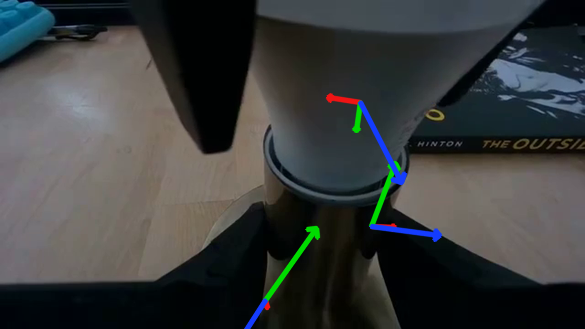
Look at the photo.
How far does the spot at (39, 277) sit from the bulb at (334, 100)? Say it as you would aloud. Fifteen centimetres.
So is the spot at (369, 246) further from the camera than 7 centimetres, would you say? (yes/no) Yes.
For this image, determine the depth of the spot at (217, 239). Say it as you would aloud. Eight centimetres.
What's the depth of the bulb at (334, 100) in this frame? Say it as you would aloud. Five centimetres.
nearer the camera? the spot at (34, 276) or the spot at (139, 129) The spot at (34, 276).
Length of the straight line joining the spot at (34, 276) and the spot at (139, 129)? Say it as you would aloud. Ten centimetres.
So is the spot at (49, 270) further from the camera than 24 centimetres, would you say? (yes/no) No.
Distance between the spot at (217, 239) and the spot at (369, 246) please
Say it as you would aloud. Four centimetres.
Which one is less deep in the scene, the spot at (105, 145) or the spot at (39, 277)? The spot at (39, 277).
